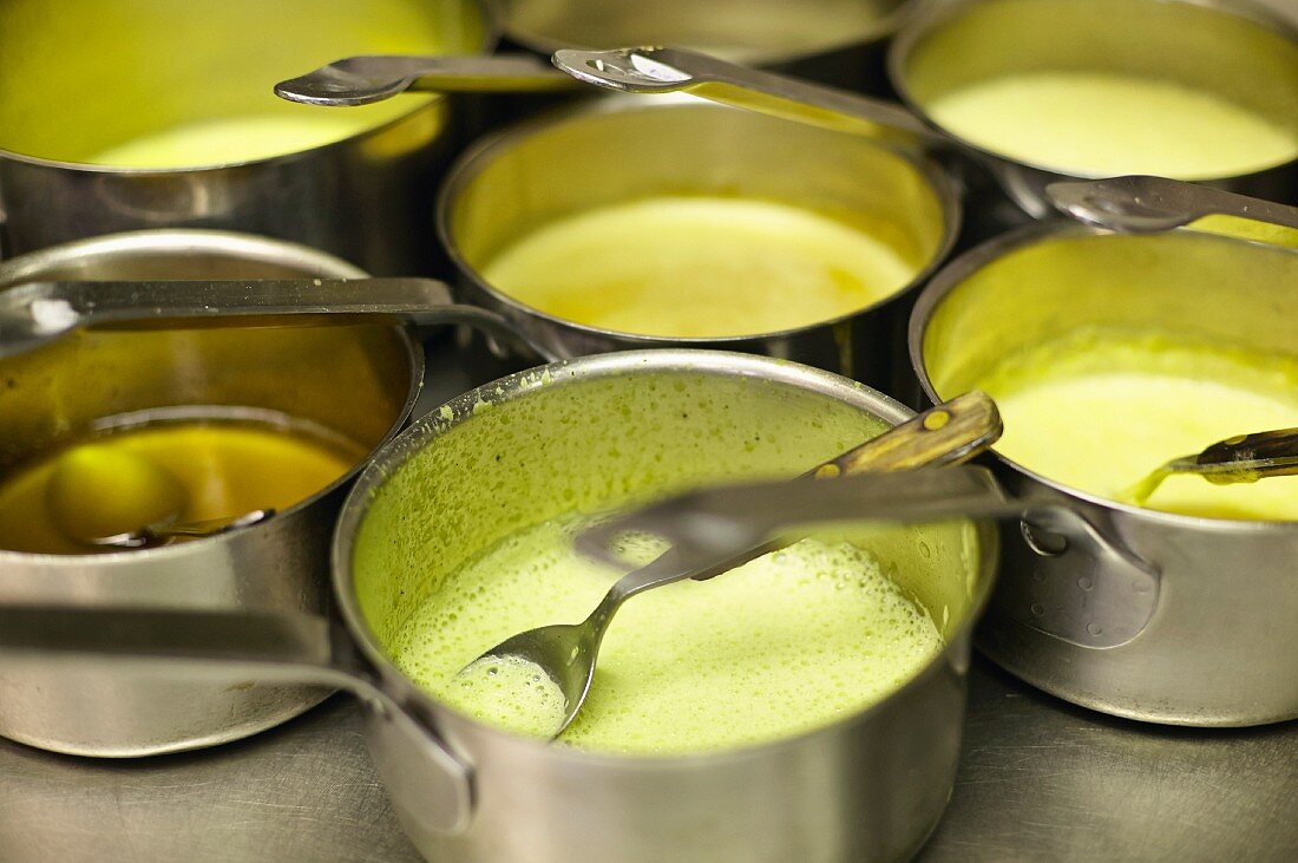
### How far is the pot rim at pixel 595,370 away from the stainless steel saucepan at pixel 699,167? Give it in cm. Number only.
20.0

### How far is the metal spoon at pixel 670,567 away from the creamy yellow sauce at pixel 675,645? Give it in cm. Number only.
2.6

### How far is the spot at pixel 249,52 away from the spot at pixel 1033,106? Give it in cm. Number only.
27.3

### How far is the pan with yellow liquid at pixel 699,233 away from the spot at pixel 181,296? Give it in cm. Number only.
22.9

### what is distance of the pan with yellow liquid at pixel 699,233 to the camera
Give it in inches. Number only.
29.4

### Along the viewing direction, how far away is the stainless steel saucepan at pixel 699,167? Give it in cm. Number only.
74.8

